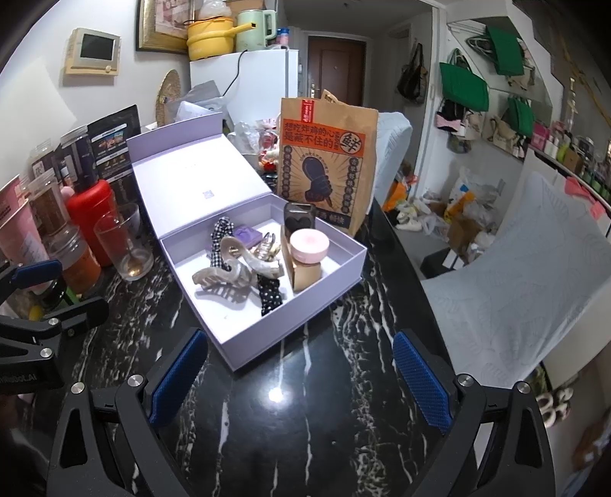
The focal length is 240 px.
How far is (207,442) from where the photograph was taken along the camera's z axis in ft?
0.522

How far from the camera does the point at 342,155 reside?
33.9 cm

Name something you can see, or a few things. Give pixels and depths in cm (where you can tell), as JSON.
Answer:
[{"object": "pink-lidded jar", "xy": [309, 245], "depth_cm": 29.3}, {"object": "pale blue chair", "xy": [516, 291]}, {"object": "dotted scrunchie", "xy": [269, 293], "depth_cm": 28.5}, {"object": "spoon", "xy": [133, 263], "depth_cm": 30.6}, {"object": "gold box", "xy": [305, 271], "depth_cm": 30.0}, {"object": "small purple box", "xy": [244, 235]}]

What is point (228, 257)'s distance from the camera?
30.3 centimetres

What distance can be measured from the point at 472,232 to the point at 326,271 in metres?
1.592

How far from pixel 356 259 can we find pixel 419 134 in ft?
6.750

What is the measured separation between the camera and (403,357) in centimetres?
9.6

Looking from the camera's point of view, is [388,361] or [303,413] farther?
[388,361]

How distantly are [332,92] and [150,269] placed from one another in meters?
3.898

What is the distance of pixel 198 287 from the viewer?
0.317 m

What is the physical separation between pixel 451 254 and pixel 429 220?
1.866ft

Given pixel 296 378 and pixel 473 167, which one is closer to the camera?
pixel 296 378

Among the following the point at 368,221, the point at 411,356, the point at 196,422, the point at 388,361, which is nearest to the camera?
the point at 411,356

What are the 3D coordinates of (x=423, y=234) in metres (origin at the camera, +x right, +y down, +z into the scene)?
(0.959, -0.121, 1.748)

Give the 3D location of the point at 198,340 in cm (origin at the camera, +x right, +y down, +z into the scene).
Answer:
(-4.8, 4.0, 9.2)

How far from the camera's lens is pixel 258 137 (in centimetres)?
55.6

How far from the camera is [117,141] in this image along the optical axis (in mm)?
337

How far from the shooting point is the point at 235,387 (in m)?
0.213
